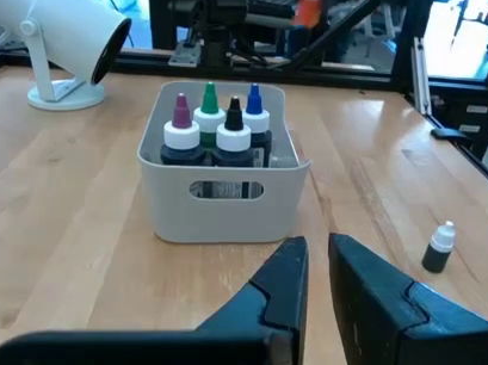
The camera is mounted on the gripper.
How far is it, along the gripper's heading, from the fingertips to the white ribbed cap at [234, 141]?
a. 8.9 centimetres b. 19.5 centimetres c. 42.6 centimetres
b.
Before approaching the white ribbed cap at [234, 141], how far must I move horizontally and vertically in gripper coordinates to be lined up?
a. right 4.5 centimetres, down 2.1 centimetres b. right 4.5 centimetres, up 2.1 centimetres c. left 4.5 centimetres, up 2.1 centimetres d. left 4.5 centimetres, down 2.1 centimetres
d.
